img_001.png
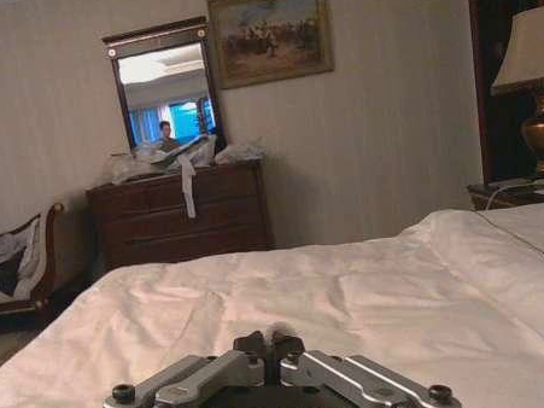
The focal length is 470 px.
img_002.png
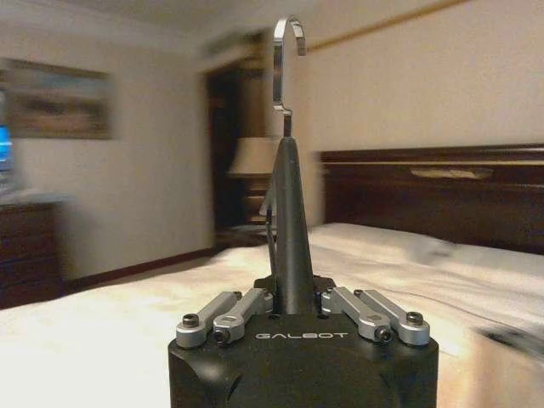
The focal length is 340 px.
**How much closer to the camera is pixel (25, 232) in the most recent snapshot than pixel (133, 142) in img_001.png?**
3 feet.

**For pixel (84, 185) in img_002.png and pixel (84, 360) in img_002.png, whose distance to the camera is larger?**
Pixel (84, 185) in img_002.png.

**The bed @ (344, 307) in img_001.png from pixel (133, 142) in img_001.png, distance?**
9 feet.

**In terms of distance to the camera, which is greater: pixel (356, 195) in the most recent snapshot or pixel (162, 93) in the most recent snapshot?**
Pixel (162, 93) in the most recent snapshot.

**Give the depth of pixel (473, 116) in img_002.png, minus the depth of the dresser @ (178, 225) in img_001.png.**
-4 feet.

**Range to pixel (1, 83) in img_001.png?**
11 feet.

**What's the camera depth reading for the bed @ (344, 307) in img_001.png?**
3 feet.

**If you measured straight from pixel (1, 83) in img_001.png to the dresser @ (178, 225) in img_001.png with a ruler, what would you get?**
6 feet.

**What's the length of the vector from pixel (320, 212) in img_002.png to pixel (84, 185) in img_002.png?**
7 feet.

